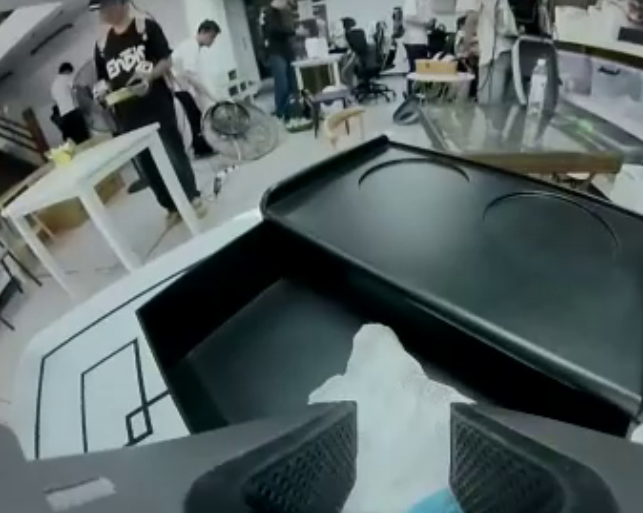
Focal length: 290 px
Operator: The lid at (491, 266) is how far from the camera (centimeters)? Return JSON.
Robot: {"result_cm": 12.8}
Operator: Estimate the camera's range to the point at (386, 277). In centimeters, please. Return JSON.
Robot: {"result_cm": 14.0}
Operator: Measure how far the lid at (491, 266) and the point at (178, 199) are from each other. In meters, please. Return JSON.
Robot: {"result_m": 1.778}
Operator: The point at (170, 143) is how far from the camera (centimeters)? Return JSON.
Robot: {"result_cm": 189.3}
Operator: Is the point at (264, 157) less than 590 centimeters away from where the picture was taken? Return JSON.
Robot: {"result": true}
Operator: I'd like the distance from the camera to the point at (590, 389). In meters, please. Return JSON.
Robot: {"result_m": 0.071}
